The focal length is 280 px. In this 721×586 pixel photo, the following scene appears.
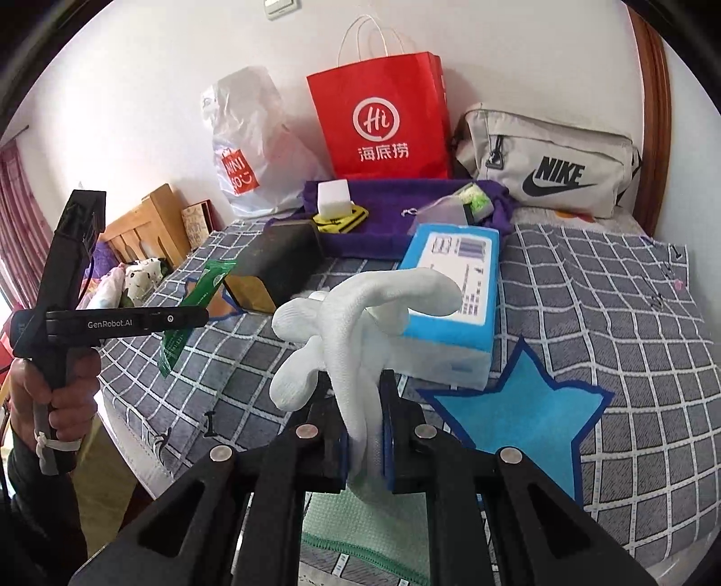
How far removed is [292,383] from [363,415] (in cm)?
5.6

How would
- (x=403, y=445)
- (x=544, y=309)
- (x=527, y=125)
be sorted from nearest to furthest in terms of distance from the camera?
1. (x=403, y=445)
2. (x=544, y=309)
3. (x=527, y=125)

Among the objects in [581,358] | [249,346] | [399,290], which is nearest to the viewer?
[399,290]

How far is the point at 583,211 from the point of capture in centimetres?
35.6

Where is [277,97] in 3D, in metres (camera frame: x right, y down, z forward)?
(-0.169, -0.399, 0.399)

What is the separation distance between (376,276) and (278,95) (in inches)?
20.66

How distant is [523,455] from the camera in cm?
6.5

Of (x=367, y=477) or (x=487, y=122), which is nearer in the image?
(x=367, y=477)

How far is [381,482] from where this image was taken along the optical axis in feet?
0.30

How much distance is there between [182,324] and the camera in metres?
0.19

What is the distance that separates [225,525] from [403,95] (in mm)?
520

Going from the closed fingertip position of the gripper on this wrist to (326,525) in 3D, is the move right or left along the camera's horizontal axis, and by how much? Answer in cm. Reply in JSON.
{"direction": "left", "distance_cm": 1.8}

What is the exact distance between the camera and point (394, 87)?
35.3 centimetres

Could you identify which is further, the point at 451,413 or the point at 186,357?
the point at 186,357

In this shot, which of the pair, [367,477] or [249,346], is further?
[249,346]

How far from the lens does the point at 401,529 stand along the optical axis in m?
0.08

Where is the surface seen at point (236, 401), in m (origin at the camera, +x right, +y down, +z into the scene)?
(-0.125, 0.091, 0.235)

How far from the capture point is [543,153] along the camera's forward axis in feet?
1.08

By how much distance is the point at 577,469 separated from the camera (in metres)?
0.13

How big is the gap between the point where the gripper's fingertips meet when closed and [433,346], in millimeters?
71

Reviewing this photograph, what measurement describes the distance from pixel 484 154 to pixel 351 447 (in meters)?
0.49

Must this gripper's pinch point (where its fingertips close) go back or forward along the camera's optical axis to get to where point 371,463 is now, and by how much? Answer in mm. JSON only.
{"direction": "back", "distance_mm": 37}

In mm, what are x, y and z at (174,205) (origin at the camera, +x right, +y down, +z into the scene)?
(-714, -376, 801)

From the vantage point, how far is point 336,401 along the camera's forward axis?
9.9 cm

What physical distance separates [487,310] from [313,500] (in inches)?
6.45

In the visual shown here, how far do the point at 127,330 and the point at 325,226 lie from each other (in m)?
0.31

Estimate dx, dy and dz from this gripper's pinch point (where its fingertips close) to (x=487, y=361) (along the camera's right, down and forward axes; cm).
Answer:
(8.1, 0.1, 4.5)
